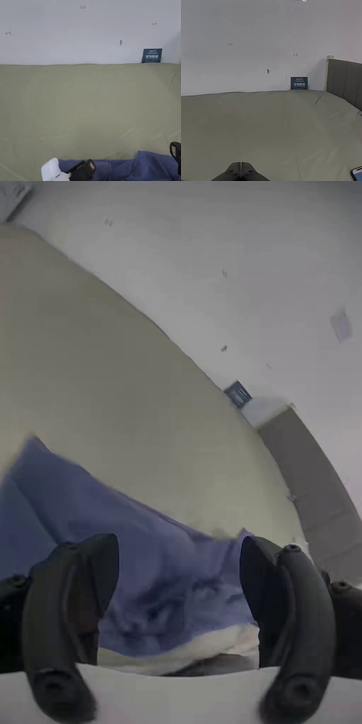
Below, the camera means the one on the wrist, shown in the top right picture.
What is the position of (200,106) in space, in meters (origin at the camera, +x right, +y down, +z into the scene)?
(-0.509, 0.109, 0.814)

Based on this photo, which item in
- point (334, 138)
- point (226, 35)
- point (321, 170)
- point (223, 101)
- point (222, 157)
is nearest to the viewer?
point (321, 170)

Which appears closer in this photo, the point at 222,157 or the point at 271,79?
the point at 222,157

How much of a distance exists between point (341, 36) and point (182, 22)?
1652 millimetres

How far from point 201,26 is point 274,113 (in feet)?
3.538

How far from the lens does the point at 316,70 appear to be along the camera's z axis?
1.271m

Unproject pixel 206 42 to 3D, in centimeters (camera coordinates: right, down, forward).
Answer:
(-60.3, -49.4, 108.7)

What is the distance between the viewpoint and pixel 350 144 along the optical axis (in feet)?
1.455

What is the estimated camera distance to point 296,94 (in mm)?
1069

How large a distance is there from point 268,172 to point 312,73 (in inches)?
44.01

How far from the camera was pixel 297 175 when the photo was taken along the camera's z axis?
32.9cm

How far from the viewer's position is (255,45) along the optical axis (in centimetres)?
115.6

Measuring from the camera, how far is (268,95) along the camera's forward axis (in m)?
1.072

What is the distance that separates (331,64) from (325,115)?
63.4 centimetres

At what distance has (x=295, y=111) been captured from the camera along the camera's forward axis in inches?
29.57

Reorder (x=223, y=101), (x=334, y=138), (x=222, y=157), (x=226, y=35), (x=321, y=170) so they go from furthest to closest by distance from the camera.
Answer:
(x=226, y=35) > (x=223, y=101) > (x=334, y=138) > (x=222, y=157) > (x=321, y=170)

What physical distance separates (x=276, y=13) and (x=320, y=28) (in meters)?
0.455

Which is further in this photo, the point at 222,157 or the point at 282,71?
the point at 282,71

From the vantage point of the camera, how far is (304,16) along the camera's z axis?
3.691ft

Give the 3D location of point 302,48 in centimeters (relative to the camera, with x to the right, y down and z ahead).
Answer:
(31.4, -41.2, 120.5)

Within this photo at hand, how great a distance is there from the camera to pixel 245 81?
1.228 m

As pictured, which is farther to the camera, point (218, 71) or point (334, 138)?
point (218, 71)

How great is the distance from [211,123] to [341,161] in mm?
617
